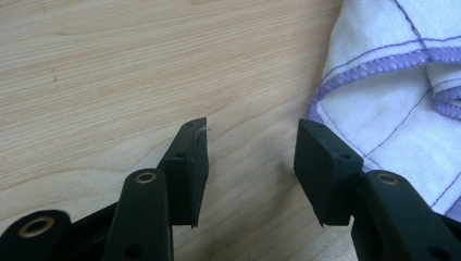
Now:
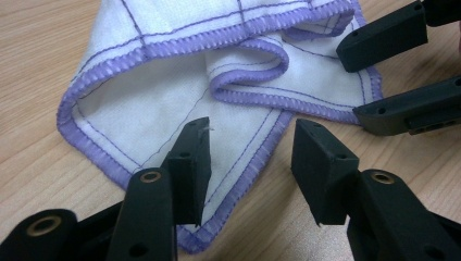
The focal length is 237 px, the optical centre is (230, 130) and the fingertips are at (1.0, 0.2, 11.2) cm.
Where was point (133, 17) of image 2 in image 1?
[410, 21]
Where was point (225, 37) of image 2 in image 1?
out of view
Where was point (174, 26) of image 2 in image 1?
[446, 35]
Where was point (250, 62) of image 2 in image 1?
out of view
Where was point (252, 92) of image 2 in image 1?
out of view
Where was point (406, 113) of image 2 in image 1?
out of view
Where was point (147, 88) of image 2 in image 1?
[371, 87]
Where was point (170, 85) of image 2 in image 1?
[391, 87]
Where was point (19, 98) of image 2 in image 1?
[244, 71]
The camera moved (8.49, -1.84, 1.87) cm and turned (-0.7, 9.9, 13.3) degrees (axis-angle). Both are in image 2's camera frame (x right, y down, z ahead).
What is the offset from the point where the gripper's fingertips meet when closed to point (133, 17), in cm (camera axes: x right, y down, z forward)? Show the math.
Same point in image 1: (410, 21)
Lens distortion: small
Corrected for the turn = (410, 21) rotated by (0.7, -9.9, -13.3) degrees = (327, -3)
Disparity in x = 327 − 133 = 194 px
Pixels from centre = 327 − 230 = 97 px
Depth = (focal length × move right − pixels from centre × move ahead) / disparity = (237 × 8.49 − 97 × 1.87) / 194 = (2012.13 − 181.39) / 194 = 1830.74 / 194 = 9.4 cm
Right of the camera = (x − centre x) × depth / focal length = (133 − 230) × 9.4 / 237 = -3.8 cm
Down from the camera = (y − centre y) × depth / focal length = (17 − 130) × 9.4 / 237 = -4.5 cm
Offset = (right, down, depth) − fingertips = (-3.8, -4.5, 9.4) − (1.0, 0.2, 11.2) = (-4.8, -4.7, -1.8) cm
Between the fingers? no
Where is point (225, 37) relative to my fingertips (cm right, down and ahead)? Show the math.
Same point in image 1: out of view, so can't triangulate
Depth ≈ 10.0 cm
Right of the camera = (x − centre x) × depth / focal length = (225 − 230) × 10.0 / 237 = -0.2 cm
Down from the camera = (y − centre y) × depth / focal length = (37 − 130) × 10.0 / 237 = -3.9 cm
Offset = (right, down, depth) − fingertips = (-0.2, -3.9, 10.0) − (1.0, 0.2, 11.2) = (-1.2, -4.1, -1.2) cm
Between the fingers? no
